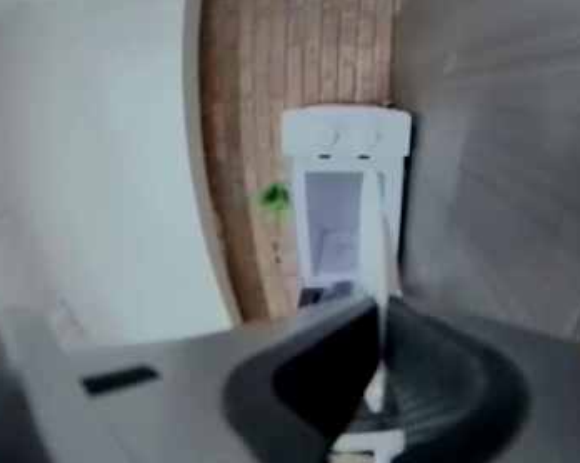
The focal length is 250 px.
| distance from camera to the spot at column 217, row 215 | 43 inches |
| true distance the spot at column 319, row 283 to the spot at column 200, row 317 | 32 inches |
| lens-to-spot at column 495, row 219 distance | 6 inches |
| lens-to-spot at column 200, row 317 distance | 49 inches |
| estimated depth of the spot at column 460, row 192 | 9 inches |
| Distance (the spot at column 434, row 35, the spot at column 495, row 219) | 12 inches |
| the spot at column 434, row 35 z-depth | 10 inches |
